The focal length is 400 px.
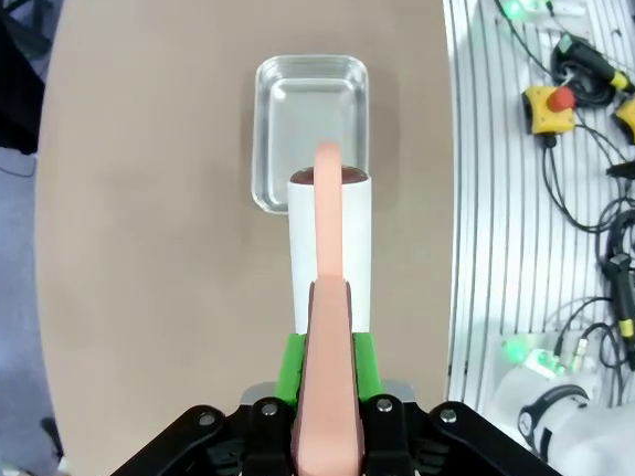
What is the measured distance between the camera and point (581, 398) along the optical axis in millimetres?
469

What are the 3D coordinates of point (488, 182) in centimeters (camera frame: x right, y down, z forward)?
(28.9, -9.5, 63.3)

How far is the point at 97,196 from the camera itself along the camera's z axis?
492 mm

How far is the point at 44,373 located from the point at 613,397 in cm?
197.9

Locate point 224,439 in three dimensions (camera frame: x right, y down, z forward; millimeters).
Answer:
(-25, 53, 95)

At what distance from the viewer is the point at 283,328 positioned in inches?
19.47

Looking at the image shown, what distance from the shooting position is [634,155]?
2.054 ft

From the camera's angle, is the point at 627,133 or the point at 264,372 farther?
the point at 627,133

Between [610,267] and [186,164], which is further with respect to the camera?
[610,267]

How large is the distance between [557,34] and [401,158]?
1.635 feet

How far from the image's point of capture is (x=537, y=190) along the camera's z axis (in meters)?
0.632

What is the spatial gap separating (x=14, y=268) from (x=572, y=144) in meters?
1.958

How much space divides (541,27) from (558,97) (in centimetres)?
21.4

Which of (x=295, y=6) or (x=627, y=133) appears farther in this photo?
(x=627, y=133)

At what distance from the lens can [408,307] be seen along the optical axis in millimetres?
493

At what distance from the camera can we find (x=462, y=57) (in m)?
0.630

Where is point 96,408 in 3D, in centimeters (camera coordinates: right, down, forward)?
(-33.3, 25.1, 50.0)

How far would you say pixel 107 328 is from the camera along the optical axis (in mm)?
497

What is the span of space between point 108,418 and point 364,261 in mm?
517

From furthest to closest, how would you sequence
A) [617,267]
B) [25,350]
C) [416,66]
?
[25,350]
[617,267]
[416,66]

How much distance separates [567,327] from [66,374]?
0.818 metres

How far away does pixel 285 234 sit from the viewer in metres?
0.493

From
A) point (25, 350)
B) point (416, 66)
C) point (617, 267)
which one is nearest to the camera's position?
point (416, 66)
